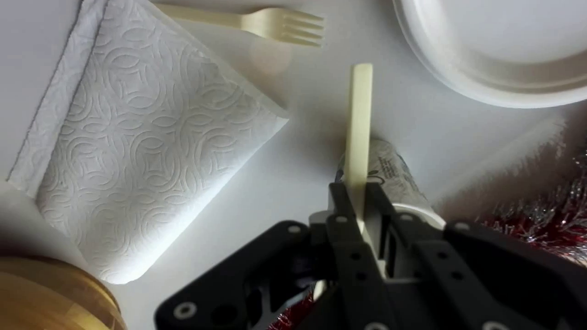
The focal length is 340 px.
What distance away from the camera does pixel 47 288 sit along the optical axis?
14.60 inches

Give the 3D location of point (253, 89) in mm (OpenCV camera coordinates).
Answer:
(-36, -67, 288)

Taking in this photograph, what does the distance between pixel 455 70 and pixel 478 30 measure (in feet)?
0.113

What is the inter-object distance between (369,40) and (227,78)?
120 mm

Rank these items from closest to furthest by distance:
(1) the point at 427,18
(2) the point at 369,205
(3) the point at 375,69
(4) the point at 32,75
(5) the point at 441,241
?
(5) the point at 441,241 → (2) the point at 369,205 → (1) the point at 427,18 → (3) the point at 375,69 → (4) the point at 32,75

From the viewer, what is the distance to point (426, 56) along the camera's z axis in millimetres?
249

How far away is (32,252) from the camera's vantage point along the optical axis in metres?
0.444

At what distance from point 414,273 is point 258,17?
22.2 cm

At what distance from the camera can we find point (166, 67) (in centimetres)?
28.6

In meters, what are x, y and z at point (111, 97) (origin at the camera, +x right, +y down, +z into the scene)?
(-0.169, -0.064, 0.308)

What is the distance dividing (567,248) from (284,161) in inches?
11.19

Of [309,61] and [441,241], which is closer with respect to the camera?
[441,241]

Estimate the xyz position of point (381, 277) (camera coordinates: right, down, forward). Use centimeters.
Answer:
(2.3, 2.9, 9.0)

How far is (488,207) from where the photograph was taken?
0.333m

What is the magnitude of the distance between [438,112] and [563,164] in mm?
127

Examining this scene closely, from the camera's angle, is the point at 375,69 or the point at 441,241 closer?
the point at 441,241

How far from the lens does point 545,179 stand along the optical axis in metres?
0.311

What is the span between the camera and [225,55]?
27.9cm

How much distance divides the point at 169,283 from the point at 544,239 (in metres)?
0.436

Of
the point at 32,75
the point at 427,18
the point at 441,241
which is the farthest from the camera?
the point at 32,75

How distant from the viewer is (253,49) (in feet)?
0.901

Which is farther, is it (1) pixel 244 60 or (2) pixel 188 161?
(2) pixel 188 161

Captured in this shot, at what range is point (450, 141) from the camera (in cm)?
30.1
